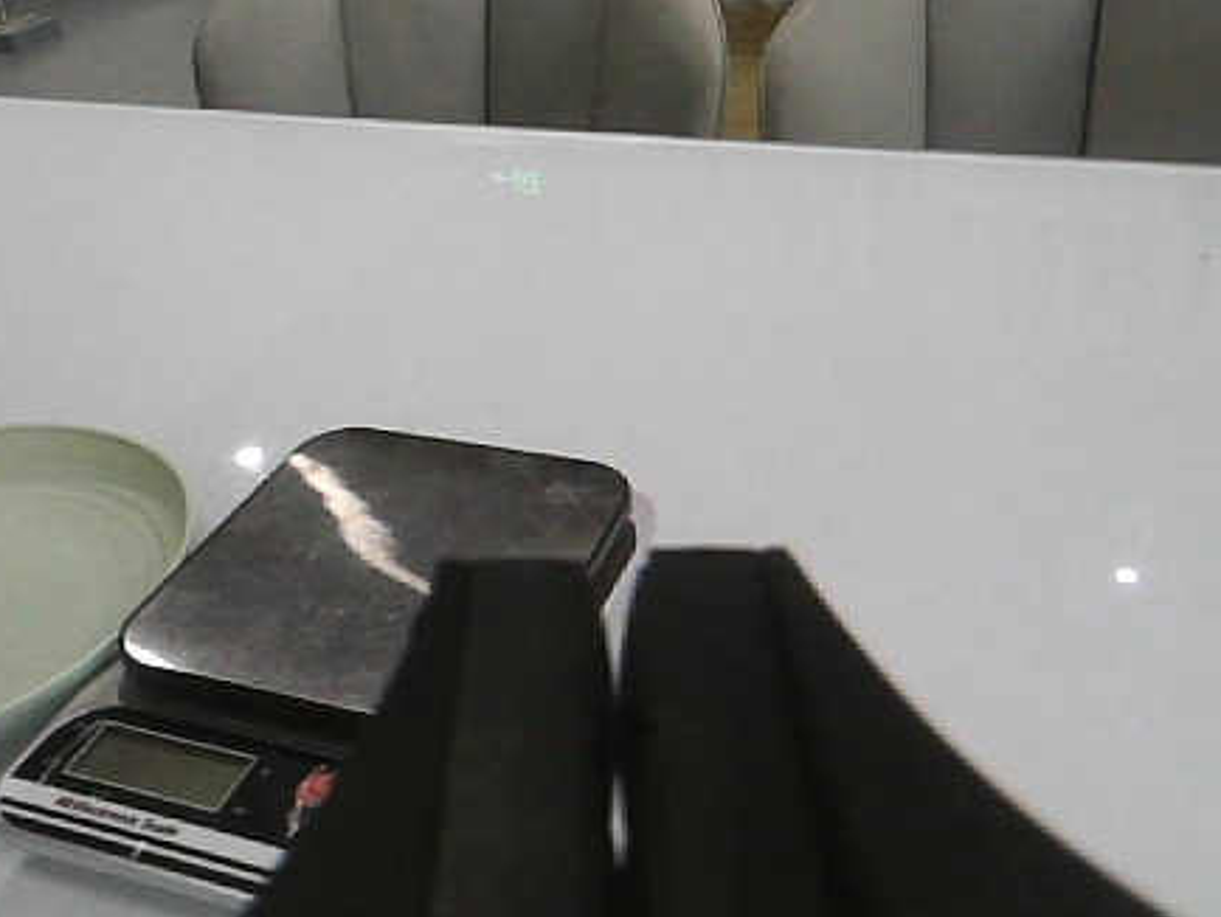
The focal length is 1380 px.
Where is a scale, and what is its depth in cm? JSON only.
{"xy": [181, 774], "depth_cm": 40.4}
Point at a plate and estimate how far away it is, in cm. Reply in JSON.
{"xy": [43, 530], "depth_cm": 55.1}
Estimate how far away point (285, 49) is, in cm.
126.1
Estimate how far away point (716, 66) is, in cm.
111.3
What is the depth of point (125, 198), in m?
0.917
